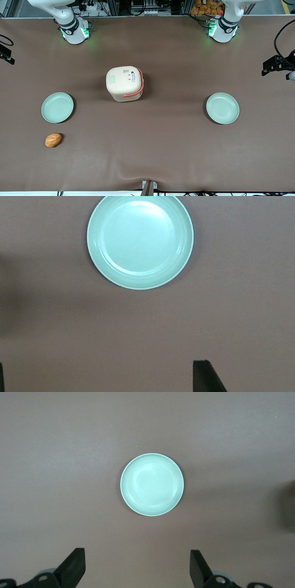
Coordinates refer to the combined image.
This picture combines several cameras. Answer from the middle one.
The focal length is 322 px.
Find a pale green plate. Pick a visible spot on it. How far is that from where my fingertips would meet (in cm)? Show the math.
Where the fingertips would meet: at (101, 358), depth ≈ 15.5 cm
Pale green plate: at (141, 236), depth ≈ 60.9 cm
Forward = object depth − fingertip depth = 60.9 − 15.5 = 45.4 cm
Right of the fingertips ≈ 4.8 cm
Down from the fingertips ≈ -7.4 cm
Straight-line distance = √(forward² + right² + down²) = √(45.4² + 4.8² + (-7.4)²) = 46.2 cm
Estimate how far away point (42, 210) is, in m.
0.618
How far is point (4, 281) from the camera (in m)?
0.635
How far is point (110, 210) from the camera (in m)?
0.602
